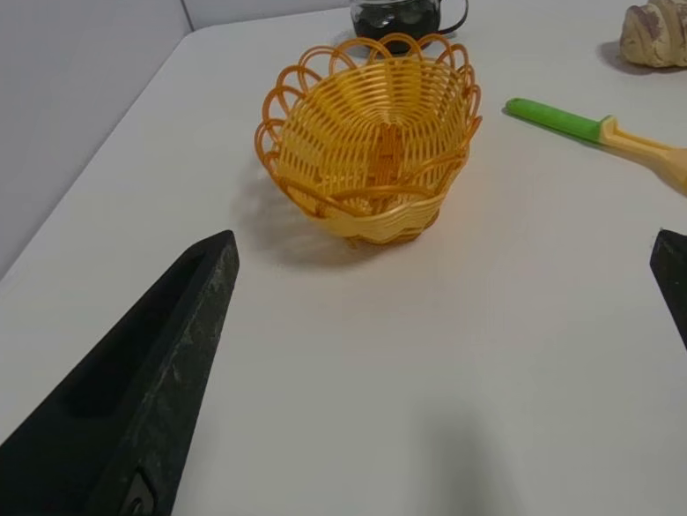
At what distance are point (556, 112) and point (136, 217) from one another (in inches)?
10.56

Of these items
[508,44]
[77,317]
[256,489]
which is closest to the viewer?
[256,489]

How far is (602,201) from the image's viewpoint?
0.29 m

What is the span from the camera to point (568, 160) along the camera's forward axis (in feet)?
1.05

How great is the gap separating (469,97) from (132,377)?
247 mm

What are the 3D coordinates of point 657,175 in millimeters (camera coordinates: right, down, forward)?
(170, -44, 292)

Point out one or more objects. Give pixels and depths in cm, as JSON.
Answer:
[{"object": "yellow basket", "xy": [373, 147], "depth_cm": 34.5}]

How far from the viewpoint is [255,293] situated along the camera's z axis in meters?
0.29

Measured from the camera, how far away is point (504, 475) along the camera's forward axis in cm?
19.0

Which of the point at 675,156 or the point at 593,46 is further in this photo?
the point at 593,46

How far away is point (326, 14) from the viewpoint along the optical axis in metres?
0.59

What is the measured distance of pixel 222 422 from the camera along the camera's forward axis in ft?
0.76

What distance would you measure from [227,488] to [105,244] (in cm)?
19.0

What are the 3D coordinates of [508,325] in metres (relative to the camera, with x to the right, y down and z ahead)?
(0.071, 0.029, 0.238)

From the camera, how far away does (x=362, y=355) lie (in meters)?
0.24

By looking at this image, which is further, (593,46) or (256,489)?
(593,46)

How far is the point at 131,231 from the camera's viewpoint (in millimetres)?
351

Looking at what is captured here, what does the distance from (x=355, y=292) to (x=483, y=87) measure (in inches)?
8.55
